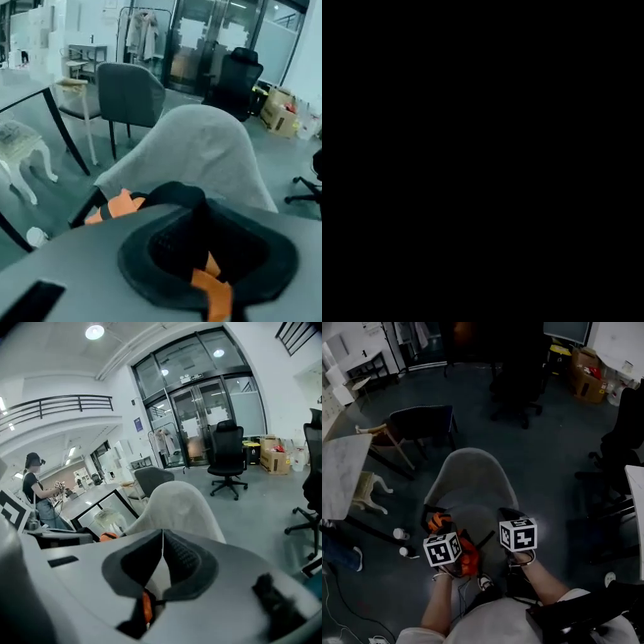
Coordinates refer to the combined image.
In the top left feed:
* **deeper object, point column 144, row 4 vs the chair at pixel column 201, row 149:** Point column 144, row 4
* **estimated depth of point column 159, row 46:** 2.3 m
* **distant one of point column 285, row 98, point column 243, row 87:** Point column 285, row 98
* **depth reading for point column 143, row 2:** 1.9 m
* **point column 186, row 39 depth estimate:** 2.2 m
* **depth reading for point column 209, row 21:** 1.9 m
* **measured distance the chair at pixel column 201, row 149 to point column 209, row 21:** 2.9 m
